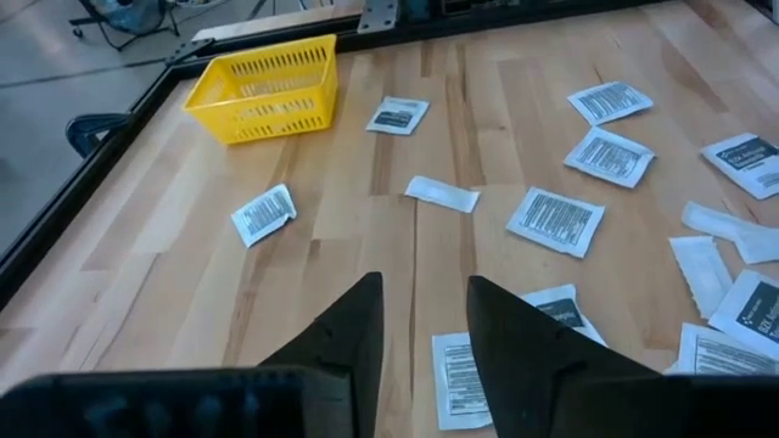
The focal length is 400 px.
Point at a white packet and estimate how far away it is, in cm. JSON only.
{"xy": [555, 220], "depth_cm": 28.8}
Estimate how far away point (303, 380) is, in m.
0.039
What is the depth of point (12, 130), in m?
2.599
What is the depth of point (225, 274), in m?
0.317
